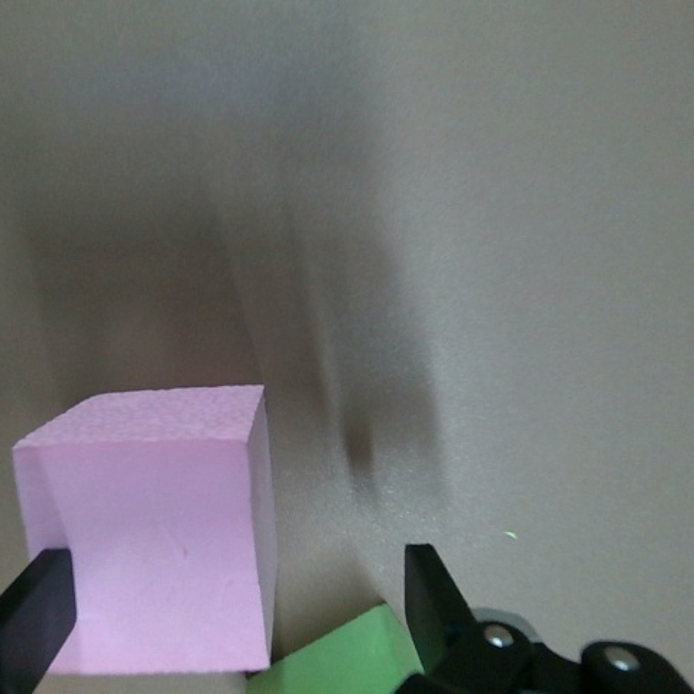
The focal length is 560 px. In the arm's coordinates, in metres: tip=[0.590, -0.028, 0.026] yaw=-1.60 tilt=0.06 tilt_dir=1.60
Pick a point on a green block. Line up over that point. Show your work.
Green block: at (339, 654)
Going straight down, the gripper lands at: (241, 552)
Gap right in the picture ≈ 0.030 m
Gap up in the picture ≈ -0.045 m
Picture right, in the arm's axes = (cos(yaw), sin(yaw)) = (cos(-1.60), sin(-1.60)) = (-0.029, -1.000)
Picture up, in the arm's axes = (-sin(yaw), cos(yaw)) = (1.000, -0.029)
Move = gap right × picture right + gap up × picture up = 0.030 × (-0.029, -1.000) + (-0.045) × (1.000, -0.029) = (-0.046, -0.029) m
Target = tip + move = (0.590, -0.028) + (-0.046, -0.029) = (0.544, -0.057) m
Distance to move = √((-0.046)² + (-0.029)²) = 0.054 m
Lined up to begin with (within 0.02 m)? 0.054 ≥ 0.02, so no
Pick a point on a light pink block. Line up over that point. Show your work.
Light pink block: at (158, 528)
Going straight down, the gripper lands at: (241, 552)
Gap right in the picture ≈ -0.017 m
Gap up in the picture ≈ 0.022 m
Picture right, in the arm's axes = (cos(yaw), sin(yaw)) = (cos(-1.60), sin(-1.60)) = (-0.029, -1.000)
Picture up, in the arm's axes = (-sin(yaw), cos(yaw)) = (1.000, -0.029)
Move = gap right × picture right + gap up × picture up = -0.017 × (-0.029, -1.000) + 0.022 × (1.000, -0.029) = (0.022, 0.016) m
Target = tip + move = (0.590, -0.028) + (0.022, 0.016) = (0.612, -0.012) m
Distance to move = √(0.022² + 0.016²) = 0.027 m
Lined up to begin with (within 0.02 m)? 0.027 ≥ 0.02, so no
